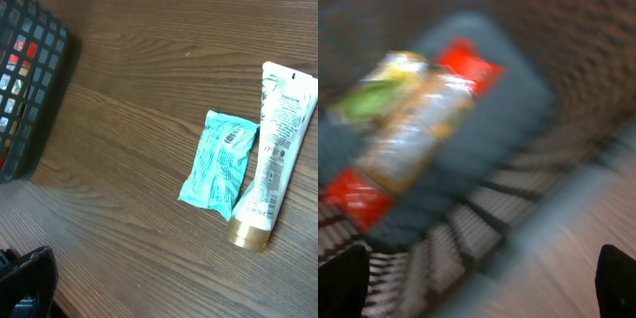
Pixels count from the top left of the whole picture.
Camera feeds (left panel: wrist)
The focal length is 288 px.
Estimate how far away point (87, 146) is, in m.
0.530
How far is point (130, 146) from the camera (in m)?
0.476
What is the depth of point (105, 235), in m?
0.463
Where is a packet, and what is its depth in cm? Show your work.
Position in the image: (220, 165)
Edge pixels: (204, 208), (235, 117)
Span in the image = √((235 - 204)² + (208 - 117)²) = 96 px
Real span ≈ 12.2 cm
Depth = focal length × real span / span in the image = 288 × 12.2 / 96 = 36.6 cm
